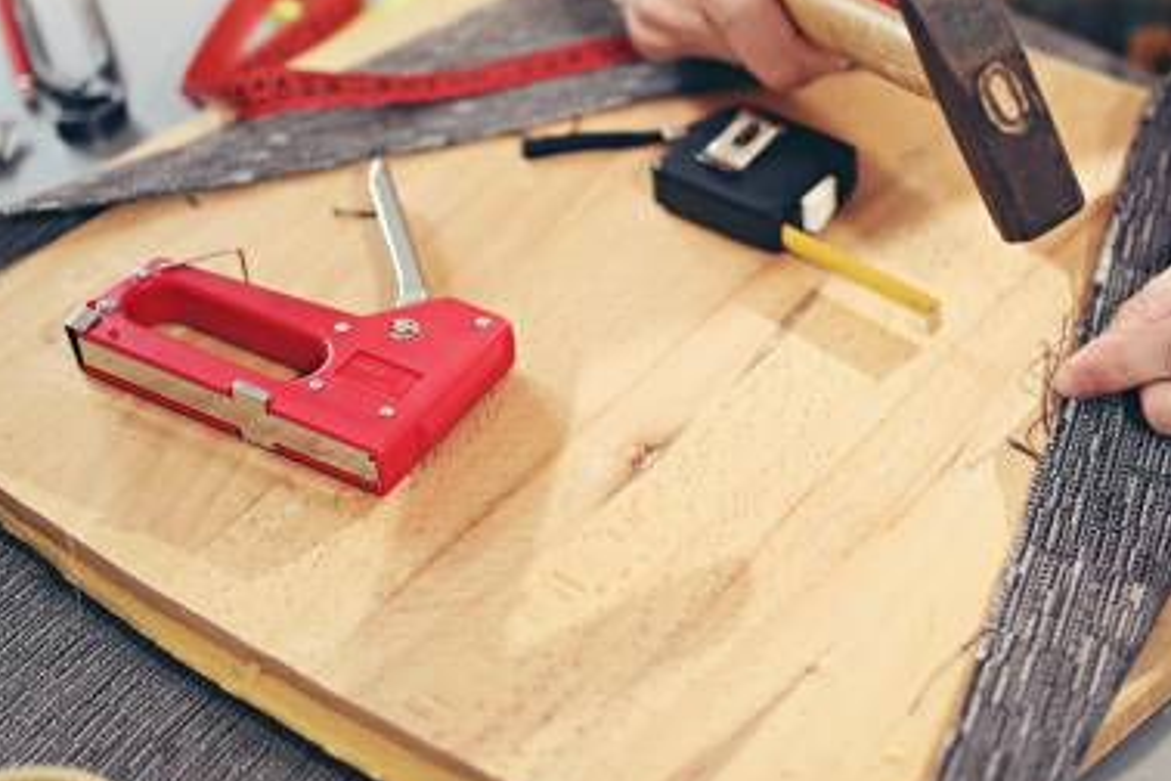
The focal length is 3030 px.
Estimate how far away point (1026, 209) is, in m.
1.008
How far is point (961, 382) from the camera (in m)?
1.017
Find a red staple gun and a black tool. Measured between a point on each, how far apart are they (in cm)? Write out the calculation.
Red staple gun: pixel (323, 351), depth ~ 100.5 cm
Black tool: pixel (952, 66), depth ~ 98.6 cm
Gap across the image ~ 22.8 cm
Depth gap = 100.5 - 98.6 = 1.9 cm
Distance = sqrt(gap across the image**2 + depth gap**2) = sqrt(22.8**2 + 1.9**2) = 22.9 cm
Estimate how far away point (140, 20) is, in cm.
123.7
